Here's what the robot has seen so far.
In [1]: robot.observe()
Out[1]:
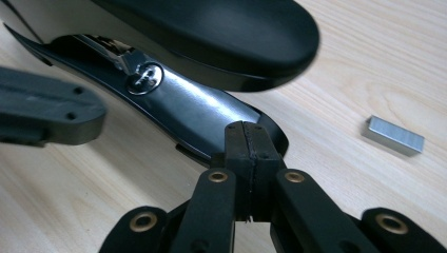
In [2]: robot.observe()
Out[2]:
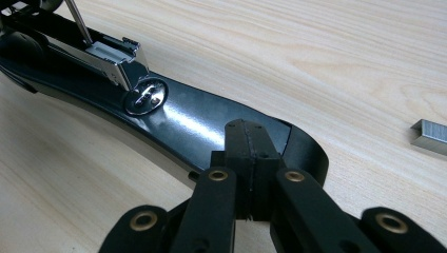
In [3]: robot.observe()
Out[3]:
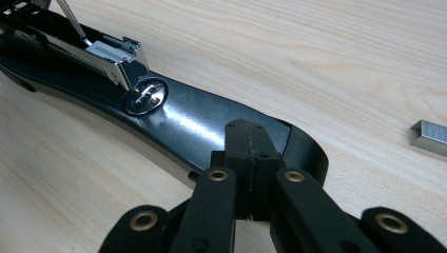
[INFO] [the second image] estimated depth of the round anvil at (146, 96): 5.2 inches
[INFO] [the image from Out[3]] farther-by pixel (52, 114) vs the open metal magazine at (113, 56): 1.2 inches
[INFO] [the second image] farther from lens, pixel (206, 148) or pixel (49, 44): Pixel (49, 44)
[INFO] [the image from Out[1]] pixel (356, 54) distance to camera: 7.6 inches
